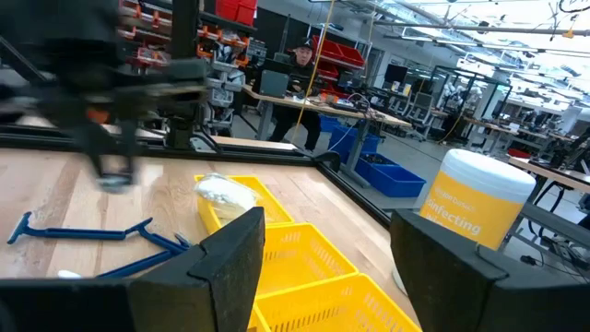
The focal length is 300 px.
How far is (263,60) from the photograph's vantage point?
94.60 inches

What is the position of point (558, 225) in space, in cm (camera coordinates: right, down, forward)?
(181.9, 40.1, 206.5)

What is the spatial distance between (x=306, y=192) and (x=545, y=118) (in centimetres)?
583.1

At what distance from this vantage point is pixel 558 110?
4746 millimetres

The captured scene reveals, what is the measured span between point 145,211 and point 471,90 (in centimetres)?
591.1

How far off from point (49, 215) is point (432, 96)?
18.165ft

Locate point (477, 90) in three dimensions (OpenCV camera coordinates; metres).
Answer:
(3.142, -1.328, 5.149)

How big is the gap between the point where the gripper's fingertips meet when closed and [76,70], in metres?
0.223

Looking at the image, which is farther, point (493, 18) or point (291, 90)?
point (493, 18)

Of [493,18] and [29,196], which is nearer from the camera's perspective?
[29,196]

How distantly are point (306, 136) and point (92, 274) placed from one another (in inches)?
108.72

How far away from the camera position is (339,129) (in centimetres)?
368.4

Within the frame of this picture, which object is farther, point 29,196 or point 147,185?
point 147,185

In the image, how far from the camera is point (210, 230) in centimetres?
43.5

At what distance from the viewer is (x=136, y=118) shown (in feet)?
0.796

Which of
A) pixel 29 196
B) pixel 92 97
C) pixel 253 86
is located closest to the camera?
pixel 92 97

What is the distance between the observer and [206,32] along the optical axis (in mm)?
2104

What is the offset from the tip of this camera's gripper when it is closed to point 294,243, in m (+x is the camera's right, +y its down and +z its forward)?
(-0.013, 0.090, 0.316)

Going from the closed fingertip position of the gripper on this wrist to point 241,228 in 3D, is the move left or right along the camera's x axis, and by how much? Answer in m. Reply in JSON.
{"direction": "left", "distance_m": 0.026}

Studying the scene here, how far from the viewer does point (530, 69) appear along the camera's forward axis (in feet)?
16.143

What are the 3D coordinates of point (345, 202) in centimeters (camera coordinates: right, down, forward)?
(11.1, 7.9, 68.3)

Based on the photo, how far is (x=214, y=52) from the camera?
7.155ft

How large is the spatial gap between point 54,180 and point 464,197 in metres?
0.596

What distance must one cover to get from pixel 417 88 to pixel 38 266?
224.29 inches

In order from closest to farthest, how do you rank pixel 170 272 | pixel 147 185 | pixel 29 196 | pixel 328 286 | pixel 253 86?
pixel 170 272, pixel 328 286, pixel 29 196, pixel 147 185, pixel 253 86

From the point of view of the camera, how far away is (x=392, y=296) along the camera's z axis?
42.1 centimetres

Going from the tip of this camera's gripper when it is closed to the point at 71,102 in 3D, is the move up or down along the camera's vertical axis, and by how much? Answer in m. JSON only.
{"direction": "up", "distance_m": 0.066}
